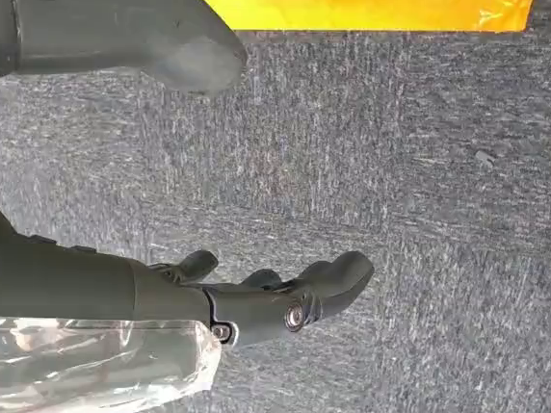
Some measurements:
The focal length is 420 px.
<question>how far apart the surface at x=110, y=245 and the surface at x=124, y=196</question>
<answer>The real-world distance between the surface at x=110, y=245 and the surface at x=124, y=196 is approximately 5.7 inches.</answer>
<question>how far between the surface at x=257, y=95 and the surface at x=435, y=7</question>
<answer>Measured in 3D, the distance from the surface at x=257, y=95 to the surface at x=435, y=7 is 11.3 inches.</answer>
<question>The surface at x=500, y=181 is how far from the camera?</question>
<answer>The distance from the camera to the surface at x=500, y=181 is 23.6 inches.</answer>
